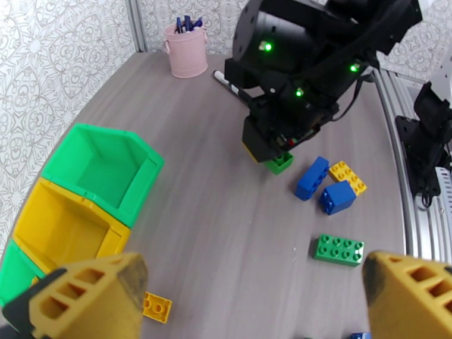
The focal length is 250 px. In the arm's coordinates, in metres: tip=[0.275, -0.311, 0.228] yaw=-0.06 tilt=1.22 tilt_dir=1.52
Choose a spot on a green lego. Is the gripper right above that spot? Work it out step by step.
Green lego: at (332, 249)
Where the gripper would land: (253, 312)
Offset right in the image ≈ 0.101 m
Offset up in the image ≈ 0.073 m
Image right, in the arm's axes = (cos(yaw), sin(yaw)) = (cos(-0.06), sin(-0.06)) = (0.998, -0.060)
Image up, in the arm's axes = (-sin(yaw), cos(yaw)) = (0.060, 0.998)
Move = offset right · image right + offset up · image up = 0.101 · (0.998, -0.060) + 0.073 · (0.060, 0.998) = (0.105, 0.067) m
New position = tip + move = (0.275, -0.311) + (0.105, 0.067) = (0.380, -0.244) m
Length of the move = √(0.105² + 0.067²) = 0.125 m
Lined up (within 0.02 m)? 0.125 ≥ 0.02, so no
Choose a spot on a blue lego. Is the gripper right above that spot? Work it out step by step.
Blue lego: at (316, 173)
Where the gripper would land: (253, 312)
Offset right in the image ≈ 0.090 m
Offset up in the image ≈ 0.183 m
Image right, in the arm's axes = (cos(yaw), sin(yaw)) = (cos(-0.06), sin(-0.06)) = (0.998, -0.060)
Image up, in the arm's axes = (-sin(yaw), cos(yaw)) = (0.060, 0.998)
Move = offset right · image right + offset up · image up = 0.090 · (0.998, -0.060) + 0.183 · (0.060, 0.998) = (0.101, 0.177) m
New position = tip + move = (0.275, -0.311) + (0.101, 0.177) = (0.376, -0.134) m
Length of the move = √(0.101² + 0.177²) = 0.204 m
Lined up (within 0.02 m)? 0.204 ≥ 0.02, so no
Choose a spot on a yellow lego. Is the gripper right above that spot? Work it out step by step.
Yellow lego: at (341, 172)
Where the gripper would land: (253, 312)
Offset right in the image ≈ 0.139 m
Offset up in the image ≈ 0.200 m
Image right, in the arm's axes = (cos(yaw), sin(yaw)) = (cos(-0.06), sin(-0.06)) = (0.998, -0.060)
Image up, in the arm's axes = (-sin(yaw), cos(yaw)) = (0.060, 0.998)
Move = offset right · image right + offset up · image up = 0.139 · (0.998, -0.060) + 0.200 · (0.060, 0.998) = (0.151, 0.191) m
New position = tip + move = (0.275, -0.311) + (0.151, 0.191) = (0.426, -0.120) m
Length of the move = √(0.151² + 0.191²) = 0.243 m
Lined up (within 0.02 m)? 0.243 ≥ 0.02, so no
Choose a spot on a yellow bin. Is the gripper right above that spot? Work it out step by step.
Yellow bin: at (62, 229)
Where the gripper would land: (253, 312)
Offset right in the image ≈ -0.314 m
Offset up in the image ≈ 0.081 m
Image right, in the arm's axes = (cos(yaw), sin(yaw)) = (cos(-0.06), sin(-0.06)) = (0.998, -0.060)
Image up, in the arm's axes = (-sin(yaw), cos(yaw)) = (0.060, 0.998)
Move = offset right · image right + offset up · image up = -0.314 · (0.998, -0.060) + 0.081 · (0.060, 0.998) = (-0.309, 0.100) m
New position = tip + move = (0.275, -0.311) + (-0.309, 0.100) = (-0.034, -0.211) m
Length of the move = √((-0.309)² + 0.100²) = 0.325 m
Lined up (within 0.02 m)? 0.325 ≥ 0.02, so no
